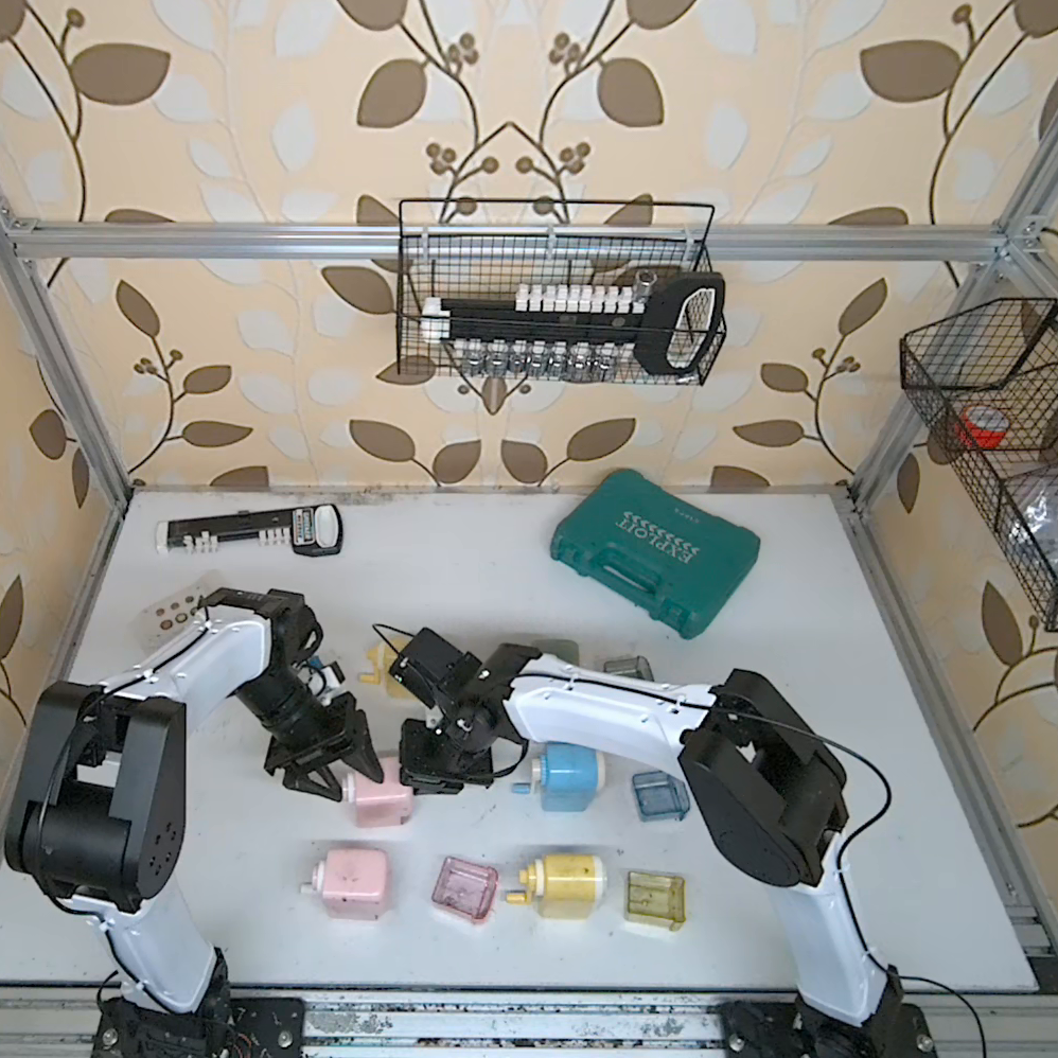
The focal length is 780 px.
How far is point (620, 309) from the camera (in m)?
0.836
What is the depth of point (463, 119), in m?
0.845
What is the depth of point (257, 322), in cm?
104.2
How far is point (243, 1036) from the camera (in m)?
0.752
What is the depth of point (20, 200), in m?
0.919
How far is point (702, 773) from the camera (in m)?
0.509
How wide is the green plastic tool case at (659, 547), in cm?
25.0
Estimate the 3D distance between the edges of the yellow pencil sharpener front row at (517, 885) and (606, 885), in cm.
8.8
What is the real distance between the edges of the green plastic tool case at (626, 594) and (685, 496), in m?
0.180
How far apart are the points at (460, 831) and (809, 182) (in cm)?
84.3
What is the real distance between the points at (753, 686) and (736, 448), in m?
0.743
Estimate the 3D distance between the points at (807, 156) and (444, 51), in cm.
41.8
